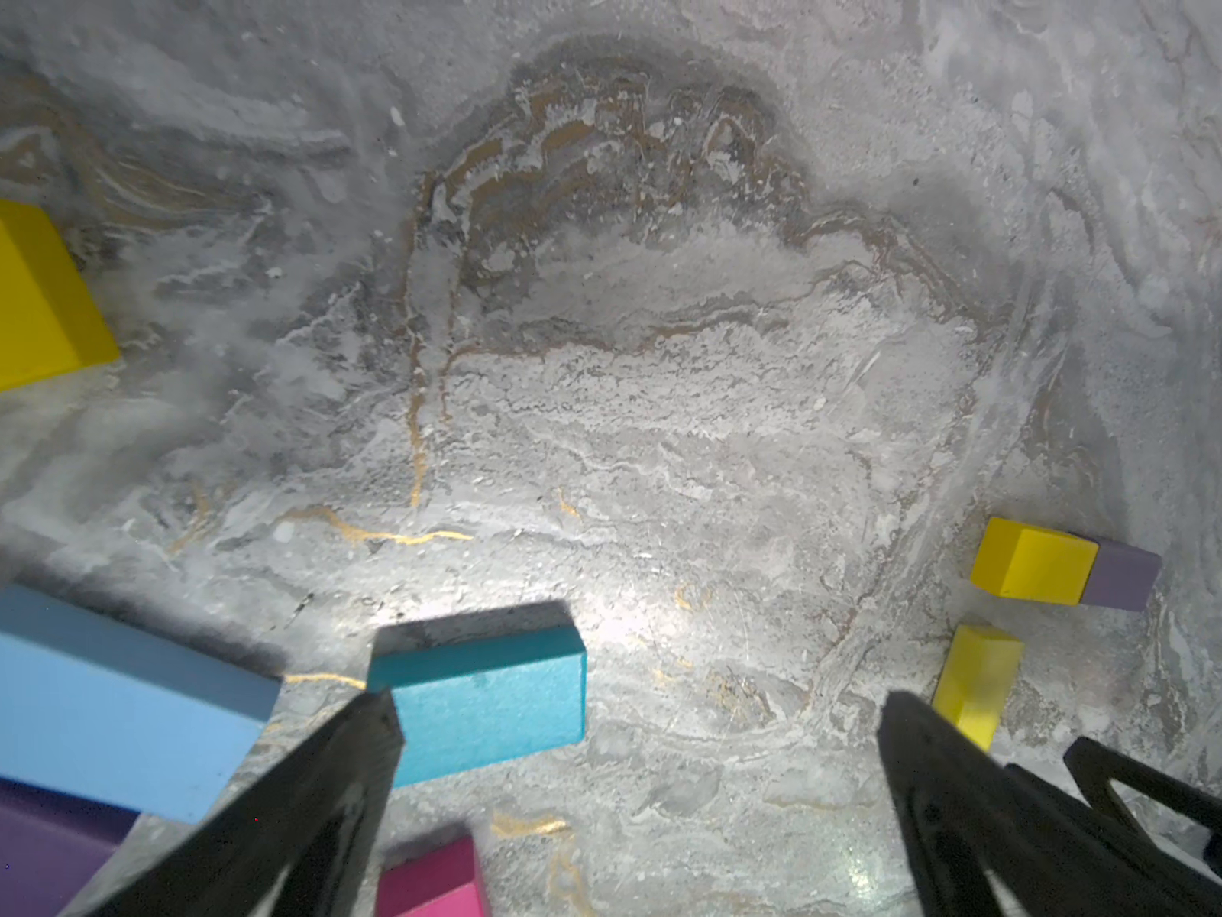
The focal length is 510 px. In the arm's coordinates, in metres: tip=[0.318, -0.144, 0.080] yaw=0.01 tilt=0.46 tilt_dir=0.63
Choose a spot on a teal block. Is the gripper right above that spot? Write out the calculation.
Teal block: at (483, 699)
Spot straight below the gripper: (553, 565)
Offset right in the picture ≈ -0.024 m
Offset up in the picture ≈ -0.028 m
Picture right, in the arm's axes = (cos(yaw), sin(yaw)) = (cos(0.01), sin(0.01)) = (1.000, 0.010)
Picture up, in the arm's axes = (-sin(yaw), cos(yaw)) = (-0.010, 1.000)
Move = offset right · picture right + offset up · picture up = -0.024 · (1.000, 0.010) + (-0.028) · (-0.010, 1.000) = (-0.024, -0.028) m
Goal = tip + move = (0.318, -0.144) + (-0.024, -0.028) = (0.294, -0.172) m
Length of the move = √((-0.024)² + (-0.028)²) = 0.037 m
Lined up (within 0.02 m)? 0.037 ≥ 0.02, so no
